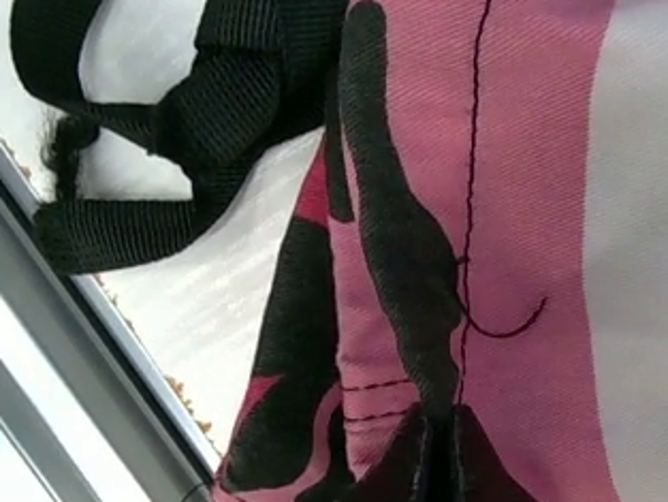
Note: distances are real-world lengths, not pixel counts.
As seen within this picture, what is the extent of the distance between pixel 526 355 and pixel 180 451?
7.8 centimetres

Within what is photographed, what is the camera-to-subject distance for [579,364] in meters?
0.142

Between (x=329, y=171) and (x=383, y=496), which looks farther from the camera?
(x=329, y=171)

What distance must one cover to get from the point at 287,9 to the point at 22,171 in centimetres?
6.9

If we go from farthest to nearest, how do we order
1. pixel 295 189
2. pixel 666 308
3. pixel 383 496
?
pixel 295 189 > pixel 666 308 > pixel 383 496

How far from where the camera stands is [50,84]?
0.169 m

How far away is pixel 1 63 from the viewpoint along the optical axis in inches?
7.03

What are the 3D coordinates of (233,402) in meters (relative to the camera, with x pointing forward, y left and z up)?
(0.173, 0.020, -0.031)

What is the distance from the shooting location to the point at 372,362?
0.145 meters

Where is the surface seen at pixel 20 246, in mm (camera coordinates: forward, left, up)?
(185, 64, 0)

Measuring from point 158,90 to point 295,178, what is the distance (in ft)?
0.103

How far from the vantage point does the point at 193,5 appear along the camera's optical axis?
167 millimetres

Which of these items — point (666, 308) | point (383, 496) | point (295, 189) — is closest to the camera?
point (383, 496)

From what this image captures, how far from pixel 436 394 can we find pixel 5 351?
96 millimetres

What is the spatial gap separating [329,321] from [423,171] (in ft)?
0.103

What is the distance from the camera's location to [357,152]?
0.142m

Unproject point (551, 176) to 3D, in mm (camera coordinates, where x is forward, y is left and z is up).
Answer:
(137, -36, 12)

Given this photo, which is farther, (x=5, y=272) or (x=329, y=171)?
(x=5, y=272)

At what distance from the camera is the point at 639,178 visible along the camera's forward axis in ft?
0.435

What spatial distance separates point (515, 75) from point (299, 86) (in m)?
0.038

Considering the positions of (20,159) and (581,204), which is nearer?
(581,204)

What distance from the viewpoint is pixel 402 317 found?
0.468ft

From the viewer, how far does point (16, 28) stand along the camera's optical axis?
0.548 ft
